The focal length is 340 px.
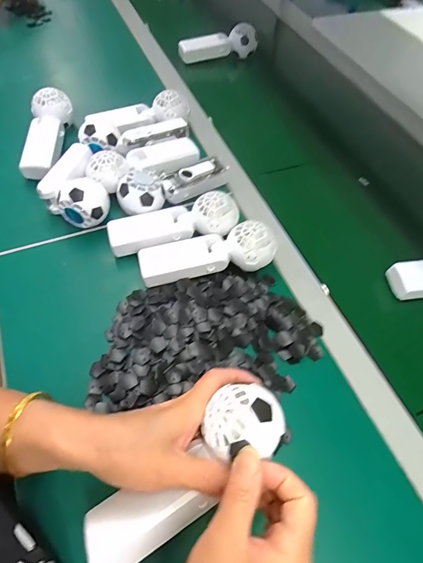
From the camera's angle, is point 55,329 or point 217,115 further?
point 217,115

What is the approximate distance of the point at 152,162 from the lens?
0.504 meters

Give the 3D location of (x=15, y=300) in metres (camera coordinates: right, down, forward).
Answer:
(-0.336, 0.033, 0.579)

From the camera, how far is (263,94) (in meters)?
0.915

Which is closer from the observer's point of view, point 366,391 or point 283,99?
point 366,391

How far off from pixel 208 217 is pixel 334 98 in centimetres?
79.5

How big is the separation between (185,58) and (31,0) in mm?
436

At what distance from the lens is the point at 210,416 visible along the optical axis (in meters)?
0.254

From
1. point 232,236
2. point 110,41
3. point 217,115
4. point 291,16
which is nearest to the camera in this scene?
point 232,236

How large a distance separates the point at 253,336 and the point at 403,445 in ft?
0.626

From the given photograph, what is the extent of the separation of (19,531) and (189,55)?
816 mm

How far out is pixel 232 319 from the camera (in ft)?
1.313

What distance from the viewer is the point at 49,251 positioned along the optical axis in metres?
0.541

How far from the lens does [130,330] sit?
15.37 inches

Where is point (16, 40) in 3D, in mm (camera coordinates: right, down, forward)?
(-429, -530, 740)

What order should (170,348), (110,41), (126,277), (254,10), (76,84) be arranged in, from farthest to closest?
(254,10), (110,41), (76,84), (126,277), (170,348)

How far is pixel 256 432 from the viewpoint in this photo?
240 millimetres

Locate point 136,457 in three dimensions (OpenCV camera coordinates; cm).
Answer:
(-5.2, 12.1, 23.0)

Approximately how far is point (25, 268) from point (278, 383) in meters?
0.438

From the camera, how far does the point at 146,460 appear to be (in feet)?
0.759

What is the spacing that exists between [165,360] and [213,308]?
81mm

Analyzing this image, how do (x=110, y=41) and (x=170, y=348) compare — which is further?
(x=110, y=41)

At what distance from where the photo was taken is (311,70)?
0.907 meters
